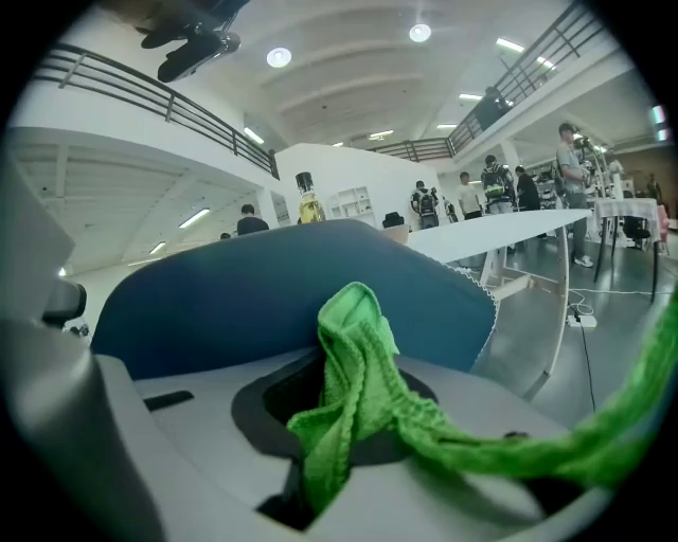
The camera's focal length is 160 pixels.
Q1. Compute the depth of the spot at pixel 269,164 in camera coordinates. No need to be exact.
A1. Maybe 331 centimetres.

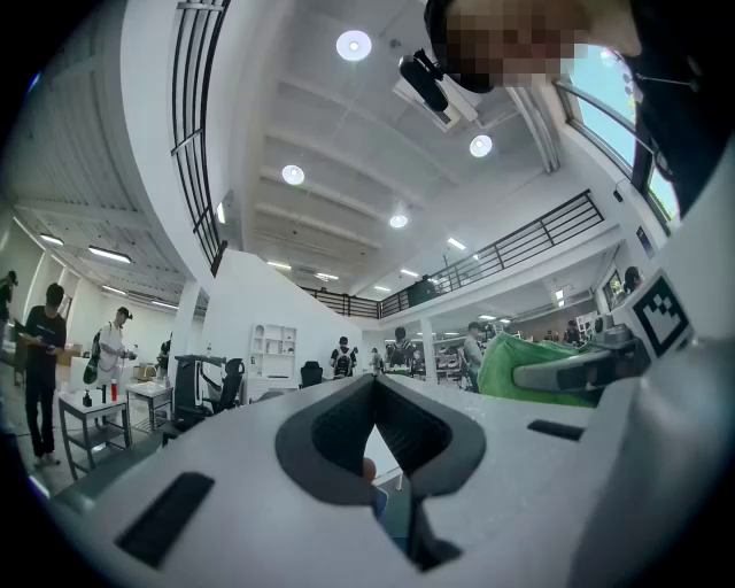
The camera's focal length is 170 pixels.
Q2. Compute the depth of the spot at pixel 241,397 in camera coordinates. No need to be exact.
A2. Maybe 234 centimetres.

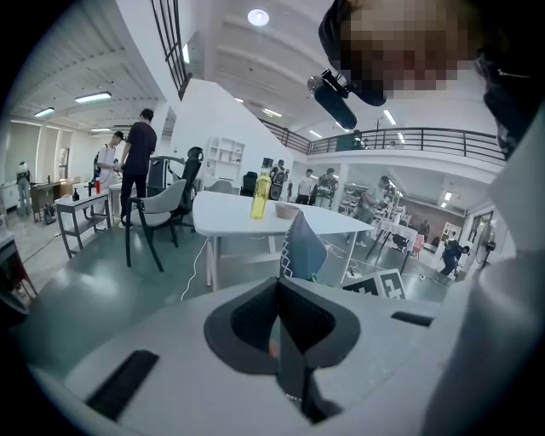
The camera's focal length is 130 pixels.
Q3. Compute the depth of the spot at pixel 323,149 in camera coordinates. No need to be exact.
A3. Maybe 486 centimetres.

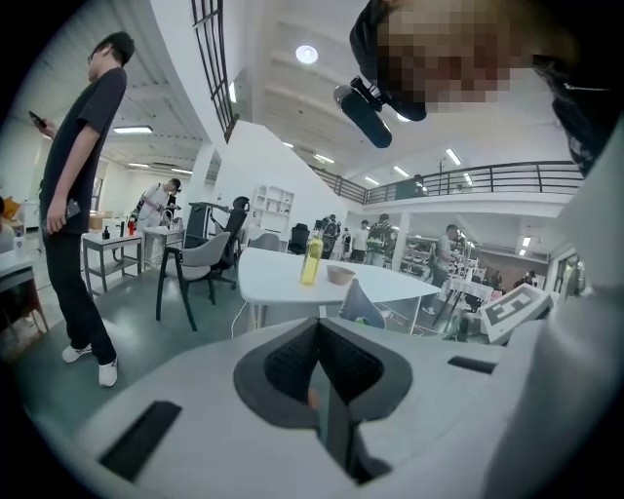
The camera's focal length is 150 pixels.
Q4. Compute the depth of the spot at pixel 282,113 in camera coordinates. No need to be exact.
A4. Maybe 423 centimetres.

